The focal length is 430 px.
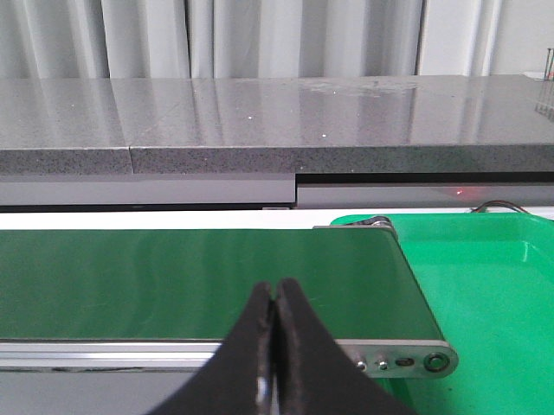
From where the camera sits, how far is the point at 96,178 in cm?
59.1

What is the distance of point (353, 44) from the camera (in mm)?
1067

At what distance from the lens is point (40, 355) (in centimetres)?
28.0

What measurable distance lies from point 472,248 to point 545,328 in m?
0.14

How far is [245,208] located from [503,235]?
13.11 inches

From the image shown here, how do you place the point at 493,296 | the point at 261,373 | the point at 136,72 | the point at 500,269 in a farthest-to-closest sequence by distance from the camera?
the point at 136,72
the point at 500,269
the point at 493,296
the point at 261,373

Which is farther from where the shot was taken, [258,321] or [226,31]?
[226,31]

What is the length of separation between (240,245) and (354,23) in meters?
0.84

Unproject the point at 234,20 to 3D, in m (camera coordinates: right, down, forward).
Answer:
(-0.098, -0.436, 1.054)

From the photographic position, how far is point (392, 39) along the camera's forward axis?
1.09 meters

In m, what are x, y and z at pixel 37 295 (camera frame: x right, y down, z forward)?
(-0.178, 0.074, 0.324)

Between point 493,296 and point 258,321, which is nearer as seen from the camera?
point 258,321

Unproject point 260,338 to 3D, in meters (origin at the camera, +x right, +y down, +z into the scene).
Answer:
(-0.003, 0.027, 0.082)

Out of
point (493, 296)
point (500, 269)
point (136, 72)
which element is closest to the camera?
point (493, 296)

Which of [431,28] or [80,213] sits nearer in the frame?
[80,213]

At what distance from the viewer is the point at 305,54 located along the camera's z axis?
3.544ft

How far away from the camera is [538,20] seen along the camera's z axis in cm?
106.4

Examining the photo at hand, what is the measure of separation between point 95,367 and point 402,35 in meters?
1.05

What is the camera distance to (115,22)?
1.07 metres

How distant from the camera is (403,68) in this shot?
43.92 inches

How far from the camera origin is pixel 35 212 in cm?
61.4

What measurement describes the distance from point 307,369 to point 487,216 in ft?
1.64

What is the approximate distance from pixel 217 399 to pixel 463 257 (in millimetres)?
480
